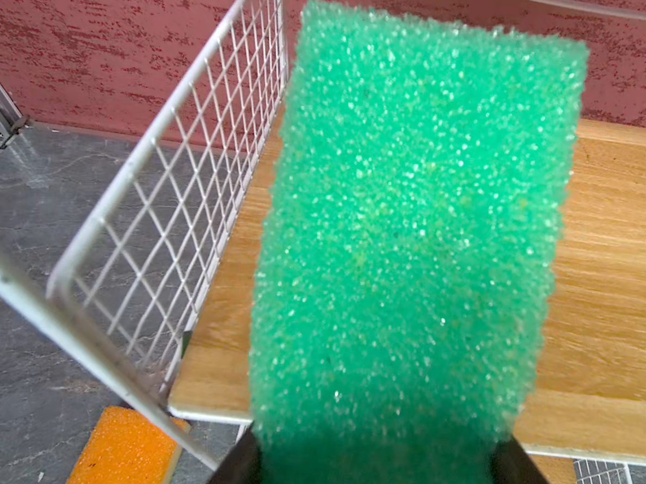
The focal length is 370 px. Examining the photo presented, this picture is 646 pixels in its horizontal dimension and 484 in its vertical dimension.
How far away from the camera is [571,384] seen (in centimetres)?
13.3

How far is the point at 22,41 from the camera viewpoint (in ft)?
1.644

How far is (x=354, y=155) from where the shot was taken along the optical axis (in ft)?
0.272

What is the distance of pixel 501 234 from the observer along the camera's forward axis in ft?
0.254

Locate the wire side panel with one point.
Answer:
[195,179]

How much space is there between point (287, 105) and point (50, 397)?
1.320 ft

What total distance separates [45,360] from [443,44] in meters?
0.449

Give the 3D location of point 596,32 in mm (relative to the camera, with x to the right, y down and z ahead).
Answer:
(296, -212, 349)

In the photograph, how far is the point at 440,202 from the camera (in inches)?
3.13

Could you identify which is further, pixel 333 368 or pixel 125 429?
pixel 125 429

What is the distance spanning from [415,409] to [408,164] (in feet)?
0.166

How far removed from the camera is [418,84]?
0.267 feet

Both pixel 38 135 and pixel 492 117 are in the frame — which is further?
pixel 38 135

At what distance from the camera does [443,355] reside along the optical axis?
79mm

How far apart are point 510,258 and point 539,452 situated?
88 millimetres

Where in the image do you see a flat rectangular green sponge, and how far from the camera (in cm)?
(411, 235), 8.0 cm

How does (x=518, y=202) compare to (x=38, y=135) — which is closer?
(x=518, y=202)

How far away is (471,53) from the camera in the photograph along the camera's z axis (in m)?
0.079

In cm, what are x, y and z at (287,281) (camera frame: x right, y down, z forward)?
(-0.7, 0.8, 8.4)
